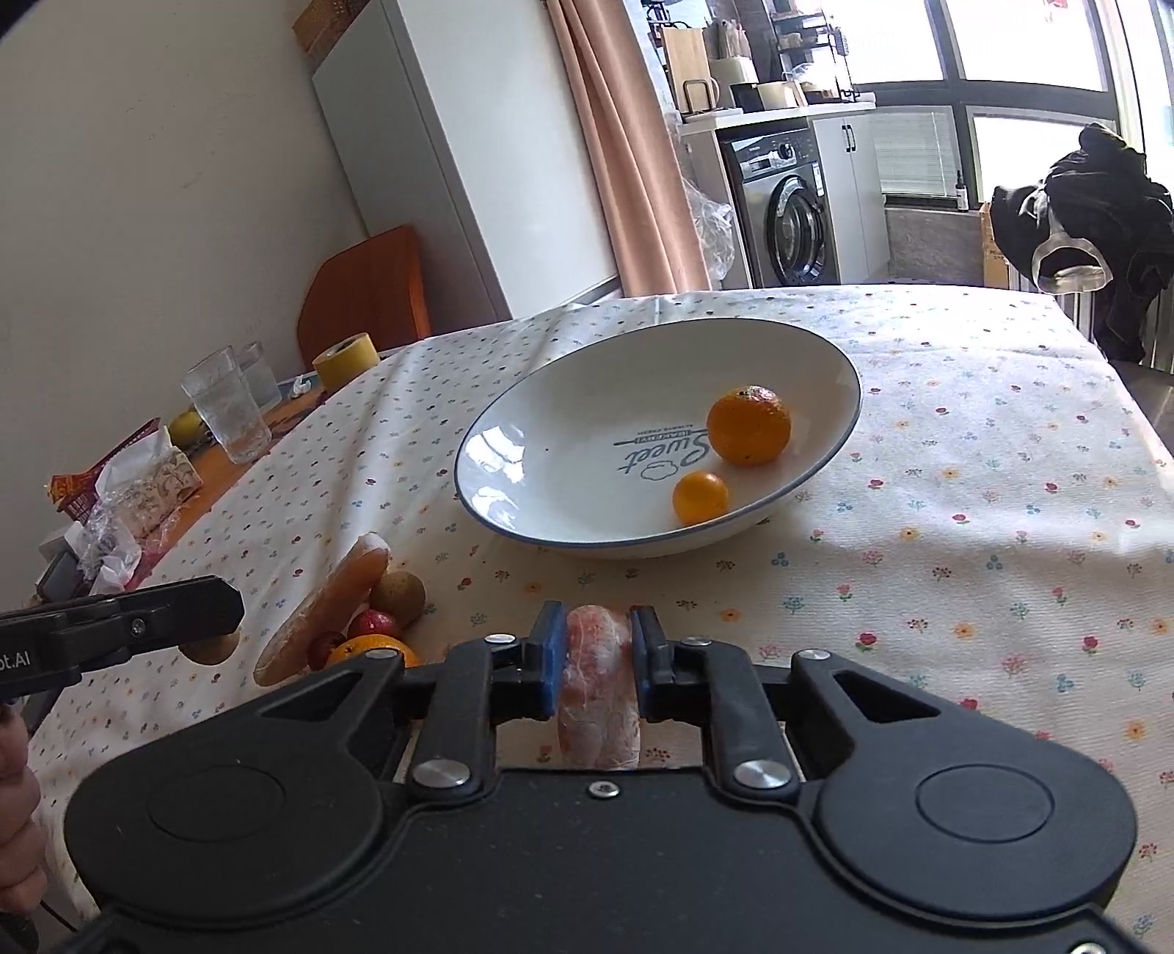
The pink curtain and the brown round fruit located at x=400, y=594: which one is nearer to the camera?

The brown round fruit

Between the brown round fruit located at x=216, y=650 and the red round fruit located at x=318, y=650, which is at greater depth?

The red round fruit

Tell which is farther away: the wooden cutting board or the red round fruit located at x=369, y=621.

The wooden cutting board

